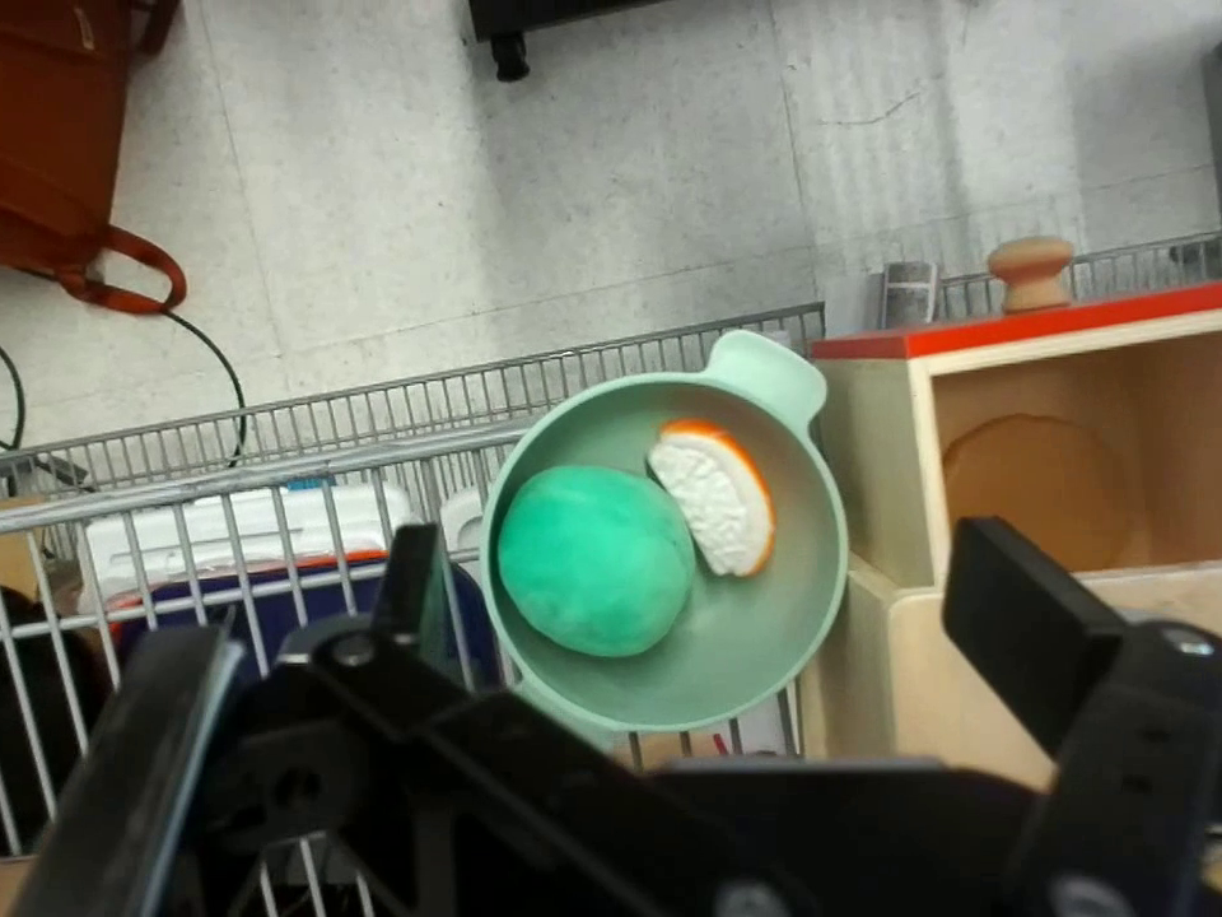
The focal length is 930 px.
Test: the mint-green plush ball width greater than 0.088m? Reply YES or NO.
NO
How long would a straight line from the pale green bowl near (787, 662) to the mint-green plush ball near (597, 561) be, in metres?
Best guess: 0.076m.
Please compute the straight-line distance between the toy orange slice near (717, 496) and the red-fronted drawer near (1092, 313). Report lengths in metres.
approx 0.121m
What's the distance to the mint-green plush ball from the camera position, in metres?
Maybe 0.287m.
